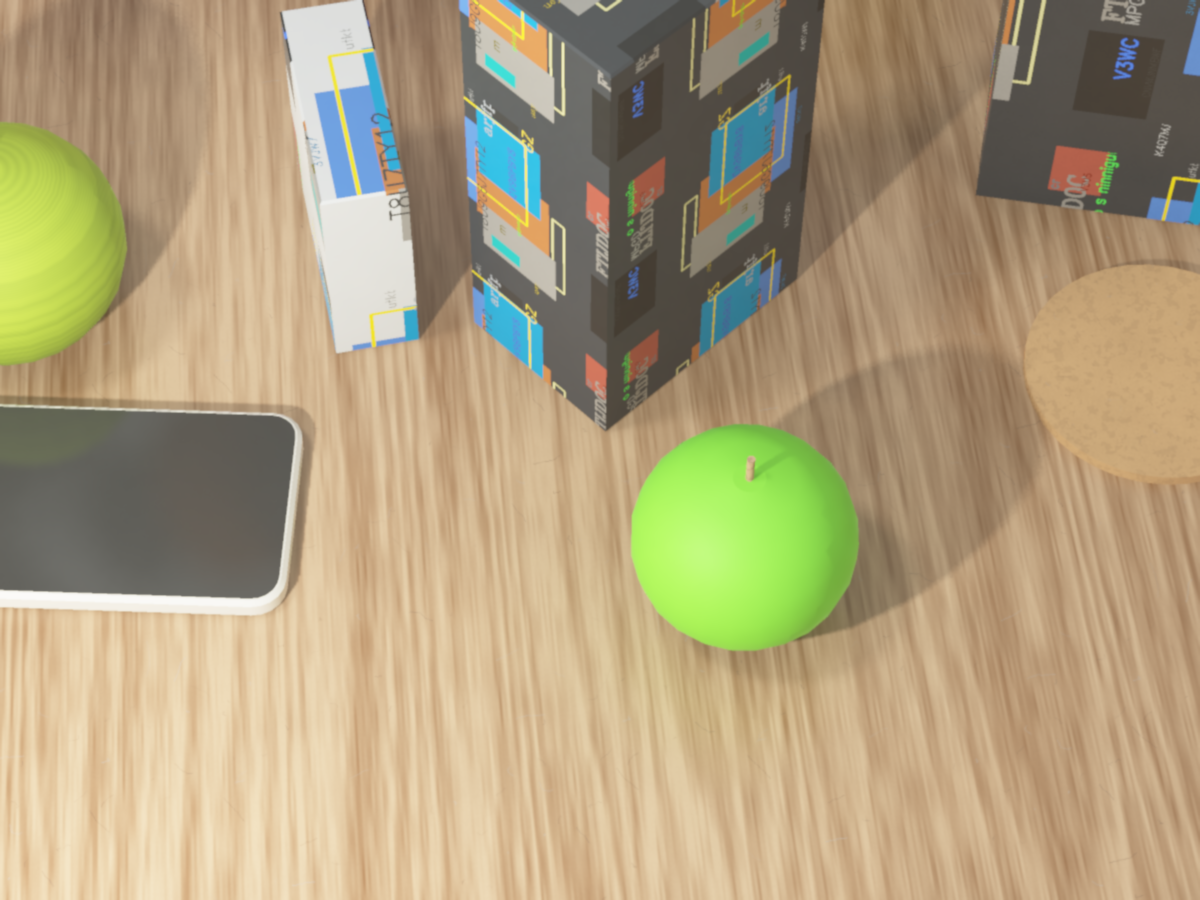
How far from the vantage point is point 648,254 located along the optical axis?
912 millimetres

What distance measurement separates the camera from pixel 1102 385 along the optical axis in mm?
978

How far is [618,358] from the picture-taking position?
37.10 inches

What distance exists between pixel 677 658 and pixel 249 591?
13.7 centimetres

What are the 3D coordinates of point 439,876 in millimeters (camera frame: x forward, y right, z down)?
(877, -48, 128)

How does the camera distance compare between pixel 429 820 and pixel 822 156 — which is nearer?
pixel 429 820

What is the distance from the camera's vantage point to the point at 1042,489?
958 mm

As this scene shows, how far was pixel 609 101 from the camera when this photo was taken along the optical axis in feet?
2.74

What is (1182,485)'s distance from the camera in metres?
0.96

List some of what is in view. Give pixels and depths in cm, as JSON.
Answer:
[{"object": "box", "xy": [351, 175], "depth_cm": 92.9}]

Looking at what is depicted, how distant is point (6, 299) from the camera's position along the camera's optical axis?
3.061 feet

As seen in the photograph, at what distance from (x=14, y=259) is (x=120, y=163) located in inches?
4.52

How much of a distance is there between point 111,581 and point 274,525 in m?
0.06

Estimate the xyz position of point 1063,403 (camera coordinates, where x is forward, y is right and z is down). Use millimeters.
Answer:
(973, 154, -15)

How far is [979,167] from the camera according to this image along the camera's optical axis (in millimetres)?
1030

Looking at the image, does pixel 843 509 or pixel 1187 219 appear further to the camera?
pixel 1187 219

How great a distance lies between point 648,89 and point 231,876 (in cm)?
26.5
